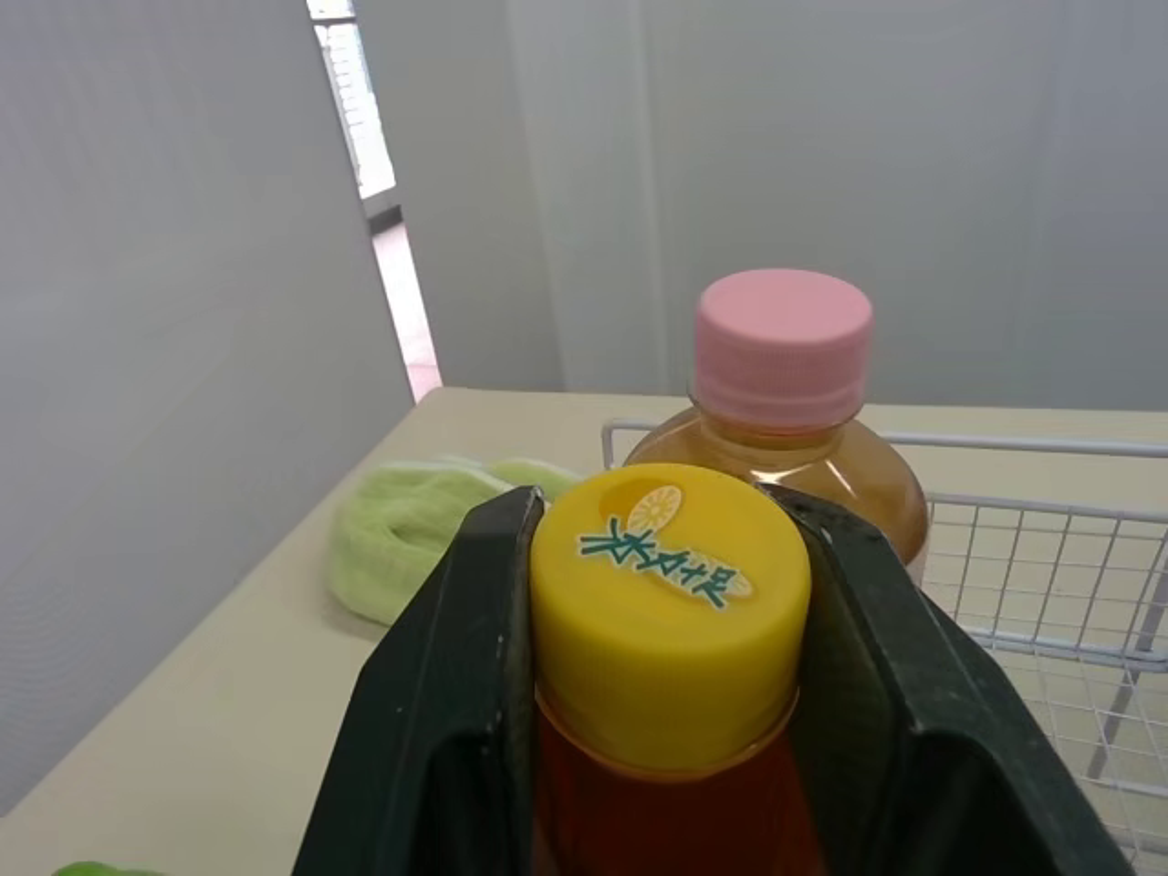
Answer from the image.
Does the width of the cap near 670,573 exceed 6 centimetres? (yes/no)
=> no
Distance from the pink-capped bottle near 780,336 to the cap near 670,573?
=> approx. 3.6 centimetres
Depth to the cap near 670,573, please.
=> approx. 7.3 centimetres
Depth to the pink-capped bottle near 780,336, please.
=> approx. 9.2 centimetres
